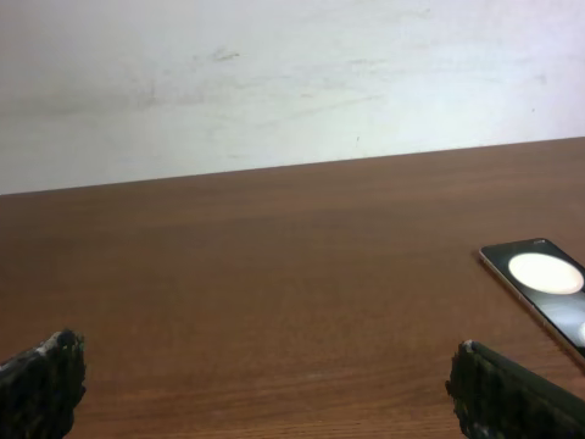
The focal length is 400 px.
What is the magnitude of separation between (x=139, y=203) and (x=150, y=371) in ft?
1.02

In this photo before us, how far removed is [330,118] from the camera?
1.947ft

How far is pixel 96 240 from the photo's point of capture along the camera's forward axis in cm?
47.5

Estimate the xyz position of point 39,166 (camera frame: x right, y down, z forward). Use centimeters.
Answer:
(-39.4, -8.3, 59.6)

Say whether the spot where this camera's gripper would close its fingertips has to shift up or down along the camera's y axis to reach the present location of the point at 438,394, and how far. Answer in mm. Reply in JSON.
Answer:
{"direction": "down", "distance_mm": 85}

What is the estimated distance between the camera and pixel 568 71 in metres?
0.58

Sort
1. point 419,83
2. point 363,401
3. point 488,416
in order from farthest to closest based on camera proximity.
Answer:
point 419,83 → point 363,401 → point 488,416

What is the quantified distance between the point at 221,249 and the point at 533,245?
32.0 centimetres

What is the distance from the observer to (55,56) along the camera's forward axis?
522 millimetres

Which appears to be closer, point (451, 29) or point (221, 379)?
point (221, 379)

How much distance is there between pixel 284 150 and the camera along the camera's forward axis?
613mm

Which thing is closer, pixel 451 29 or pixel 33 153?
pixel 451 29

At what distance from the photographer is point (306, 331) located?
12.92 inches

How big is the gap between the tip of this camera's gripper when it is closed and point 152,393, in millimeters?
234

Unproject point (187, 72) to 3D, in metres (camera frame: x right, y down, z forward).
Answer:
(-0.148, -0.205, 0.546)

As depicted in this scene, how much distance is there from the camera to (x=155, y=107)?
0.57 m

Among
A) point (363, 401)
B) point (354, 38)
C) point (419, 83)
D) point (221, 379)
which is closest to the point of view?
point (363, 401)

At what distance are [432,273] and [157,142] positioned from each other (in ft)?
1.42

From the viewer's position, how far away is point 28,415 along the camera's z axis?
0.241 feet

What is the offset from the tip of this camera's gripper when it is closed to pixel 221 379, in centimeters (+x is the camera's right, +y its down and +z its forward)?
(-4.8, 8.5, 19.7)

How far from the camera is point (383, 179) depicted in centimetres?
56.0

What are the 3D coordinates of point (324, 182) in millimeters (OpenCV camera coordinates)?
(45, -53, 566)

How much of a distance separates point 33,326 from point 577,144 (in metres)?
0.75

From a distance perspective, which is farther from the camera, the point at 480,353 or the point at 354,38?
the point at 354,38

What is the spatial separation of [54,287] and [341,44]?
0.46 m

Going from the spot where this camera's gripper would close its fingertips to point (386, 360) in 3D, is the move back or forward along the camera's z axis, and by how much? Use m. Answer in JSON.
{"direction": "forward", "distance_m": 0.203}

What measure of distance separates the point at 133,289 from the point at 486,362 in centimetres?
36.7
